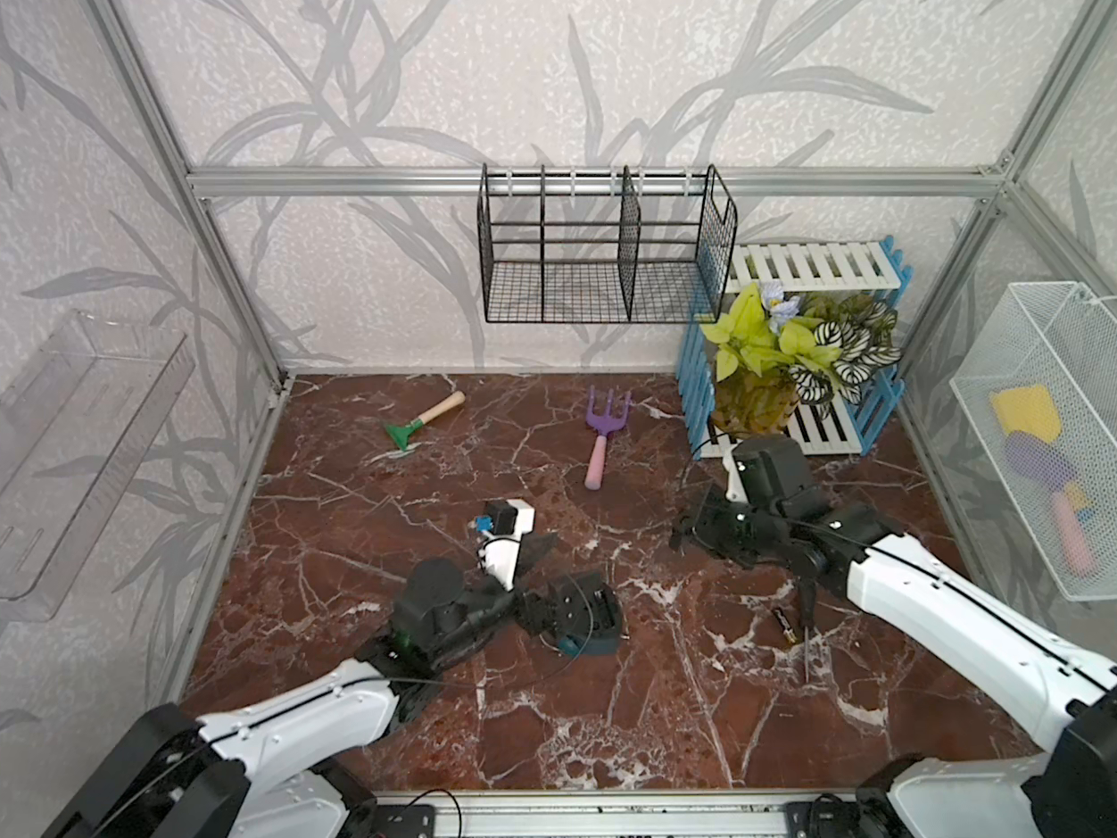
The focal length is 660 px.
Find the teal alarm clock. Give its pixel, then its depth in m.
(583, 626), 0.874 m
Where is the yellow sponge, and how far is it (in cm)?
(1017, 406), 87.2 cm
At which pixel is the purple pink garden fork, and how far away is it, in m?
(602, 423), 1.155 m
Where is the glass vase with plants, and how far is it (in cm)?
(773, 348), 93.9 cm
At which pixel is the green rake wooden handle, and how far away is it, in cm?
(404, 433), 114.3 cm
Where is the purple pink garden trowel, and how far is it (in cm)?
(1030, 453), 89.4 cm
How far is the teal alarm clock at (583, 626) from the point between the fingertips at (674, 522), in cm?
18.9
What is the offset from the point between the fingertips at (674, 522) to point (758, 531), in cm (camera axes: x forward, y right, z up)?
-15.6, 5.9, 1.3
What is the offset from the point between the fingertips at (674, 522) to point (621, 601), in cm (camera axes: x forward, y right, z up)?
11.0, -5.8, -13.0
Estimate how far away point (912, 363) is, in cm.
122.3
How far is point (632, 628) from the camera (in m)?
0.918
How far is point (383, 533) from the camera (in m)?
1.025
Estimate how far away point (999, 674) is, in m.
0.467
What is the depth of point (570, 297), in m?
1.056
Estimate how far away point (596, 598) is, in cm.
89.5
